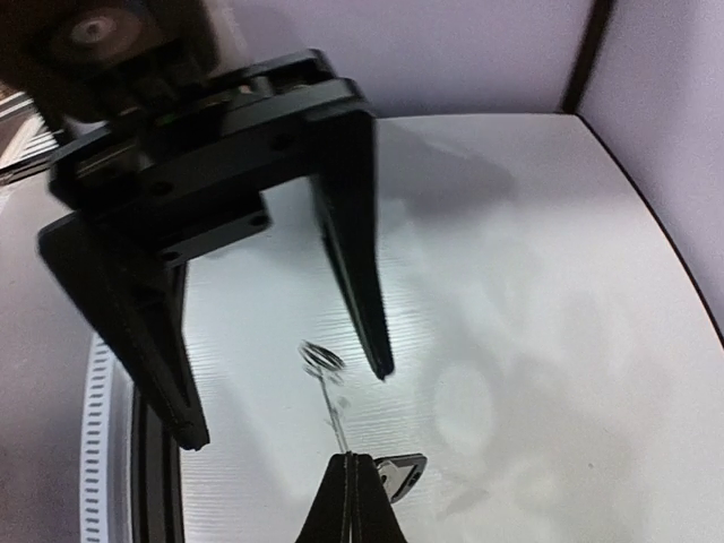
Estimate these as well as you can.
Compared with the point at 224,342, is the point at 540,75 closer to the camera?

Nope

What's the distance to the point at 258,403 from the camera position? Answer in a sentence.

Measured from the camera, the point at 258,403 is 36.7 centimeters away.

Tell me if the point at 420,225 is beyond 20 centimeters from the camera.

Yep

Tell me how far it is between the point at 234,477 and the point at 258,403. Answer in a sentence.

The point at 258,403 lies at a distance from the point at 234,477 of about 8.0 centimeters.

